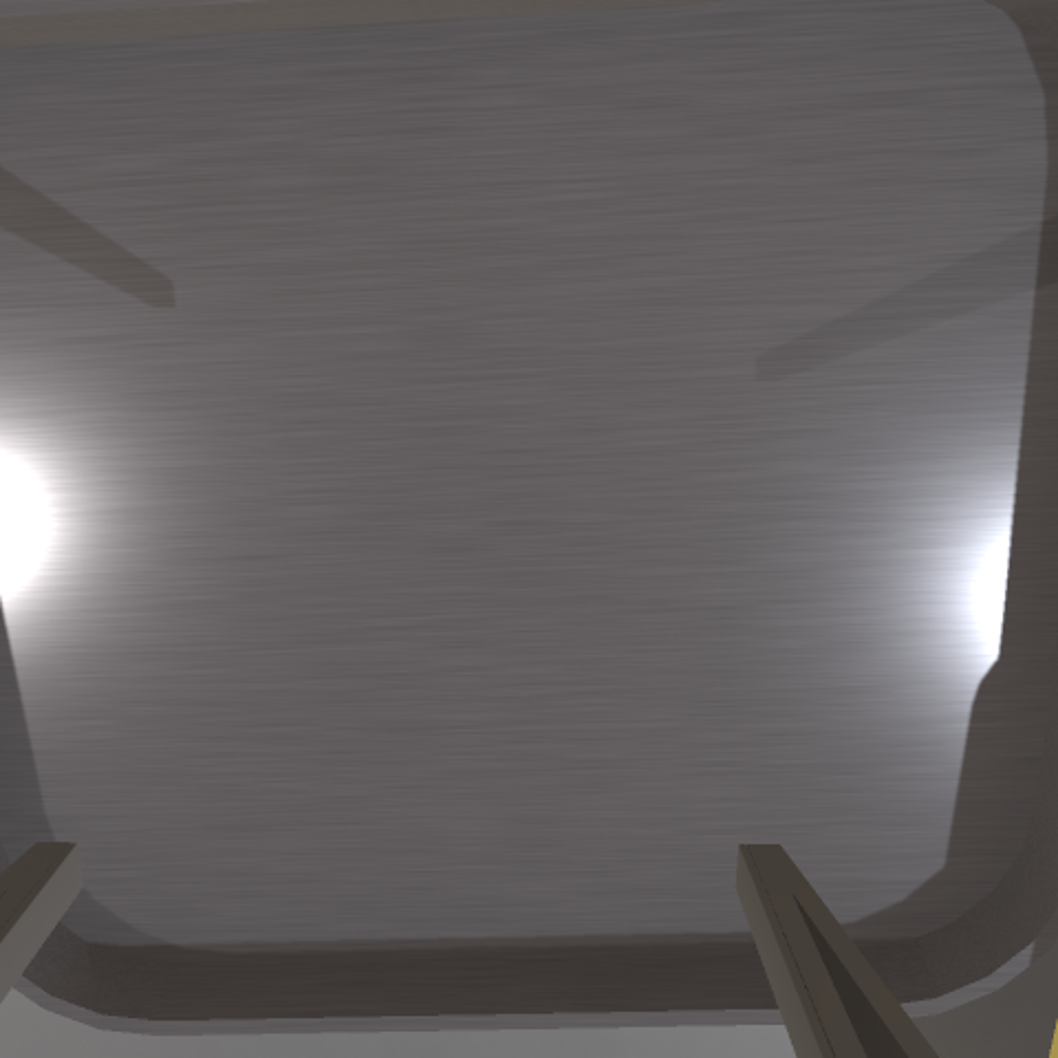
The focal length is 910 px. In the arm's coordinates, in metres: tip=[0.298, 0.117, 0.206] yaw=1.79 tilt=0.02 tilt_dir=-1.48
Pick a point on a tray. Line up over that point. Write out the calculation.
Tray: at (499, 481)
Spot straight below the gripper: (477, 535)
Error right in the image ≈ 0.005 m
Error up in the image ≈ 0.012 m
Image right, in the arm's axes = (cos(yaw), sin(yaw)) = (cos(1.79), sin(1.79)) = (-0.217, 0.976)
Image up, in the arm's axes = (-sin(yaw), cos(yaw)) = (-0.976, -0.217)
Move = error right × image right + error up × image up = 0.005 × (-0.217, 0.976) + 0.012 × (-0.976, -0.217) = (-0.013, 0.002) m
Goal = tip + move = (0.298, 0.117) + (-0.013, 0.002) = (0.285, 0.119) m
Distance to move = √((-0.013)² + 0.002²) = 0.013 m
Lined up before the move (within 0.02 m)? 0.013 < 0.02, so yes
